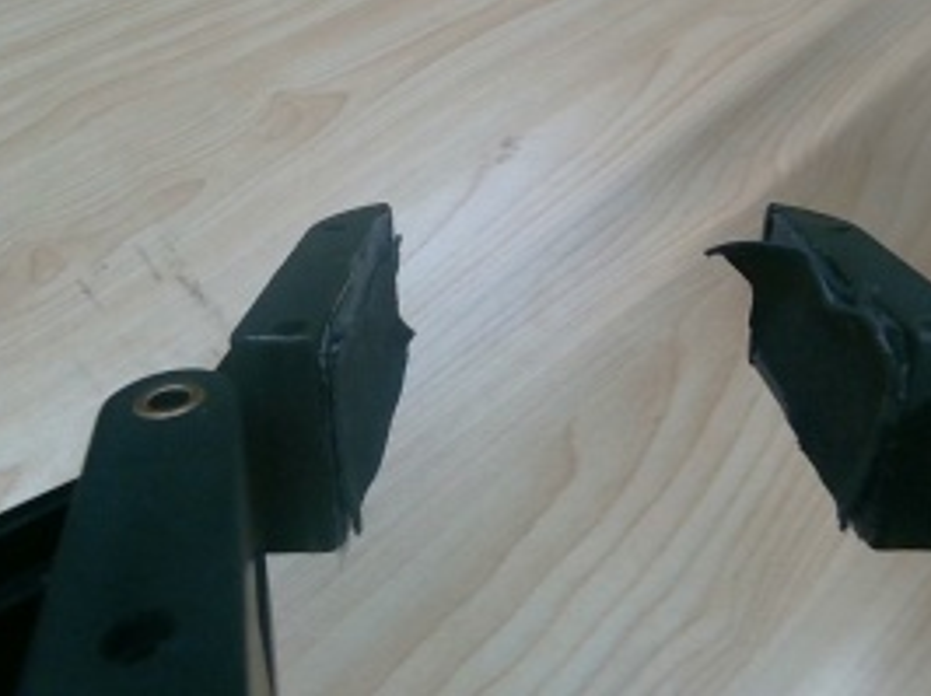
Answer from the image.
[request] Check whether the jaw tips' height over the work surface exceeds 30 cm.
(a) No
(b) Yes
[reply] (a)
